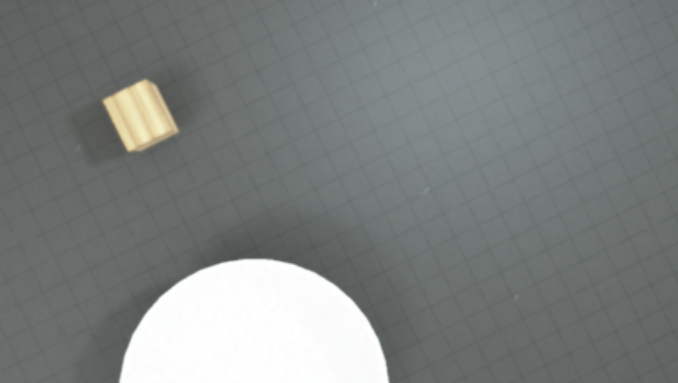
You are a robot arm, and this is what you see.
Input: Using depth, how far is the block @ (141, 116) from the bowl @ (255, 361)?
Output: approx. 18.3 centimeters
Input: The bowl @ (255, 361) is how far from the camera?
Output: approx. 38.7 centimeters
Input: Camera distance of point (356, 181)?
Output: approx. 39.2 centimeters
